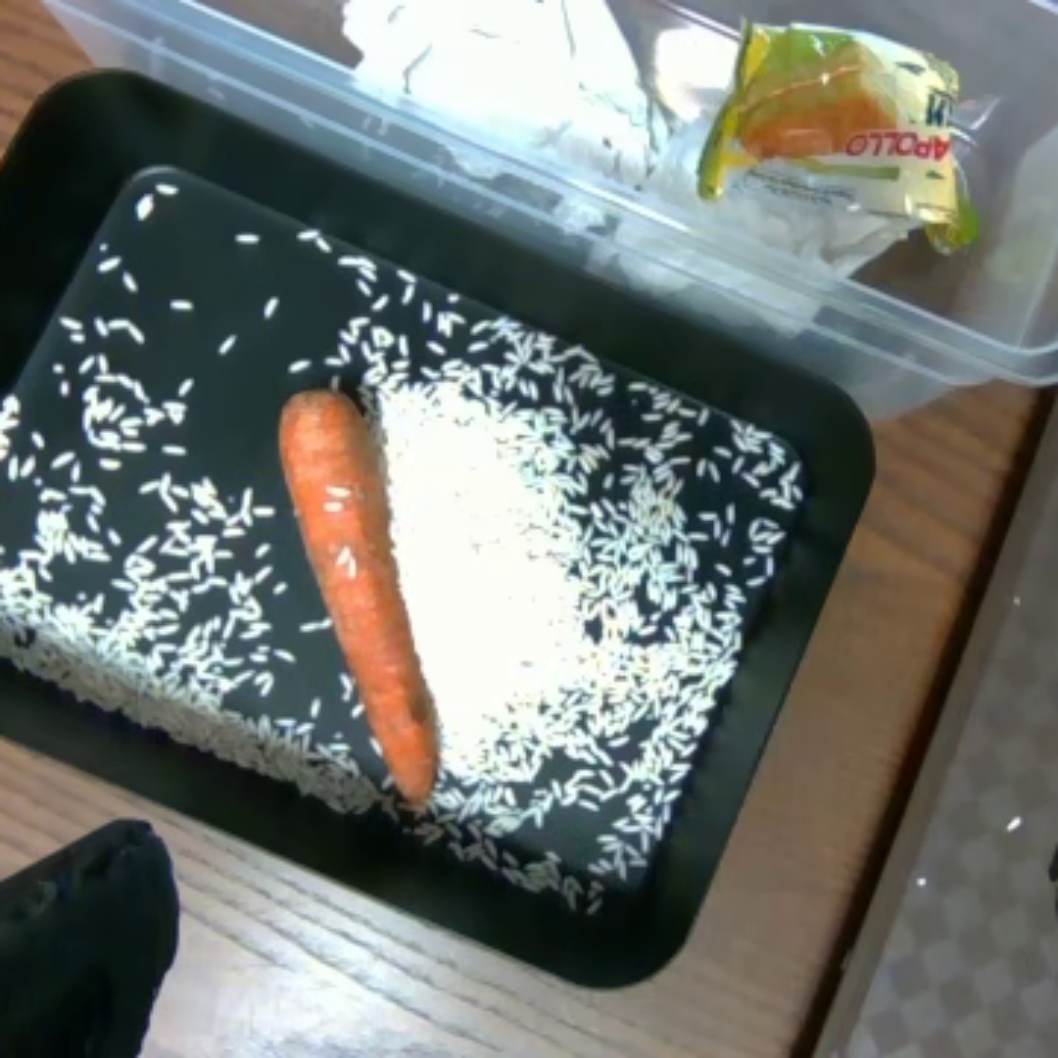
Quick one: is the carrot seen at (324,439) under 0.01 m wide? Nope.
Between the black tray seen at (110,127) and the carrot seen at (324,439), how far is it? 0.123 m.
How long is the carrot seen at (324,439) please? 0.127 m.
